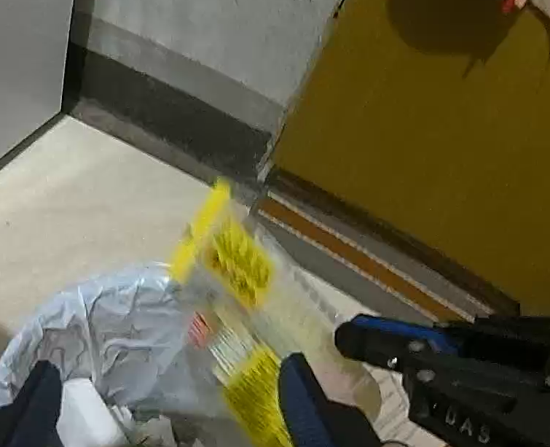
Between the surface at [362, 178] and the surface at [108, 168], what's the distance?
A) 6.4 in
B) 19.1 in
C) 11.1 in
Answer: B
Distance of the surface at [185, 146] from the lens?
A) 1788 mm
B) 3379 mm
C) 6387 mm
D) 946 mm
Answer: D
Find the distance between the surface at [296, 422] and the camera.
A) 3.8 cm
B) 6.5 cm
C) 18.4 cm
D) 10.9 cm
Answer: D
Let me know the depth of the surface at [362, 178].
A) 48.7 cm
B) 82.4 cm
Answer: B
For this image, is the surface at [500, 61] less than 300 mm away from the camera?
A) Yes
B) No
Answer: B
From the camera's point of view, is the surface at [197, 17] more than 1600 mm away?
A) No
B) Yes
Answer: A
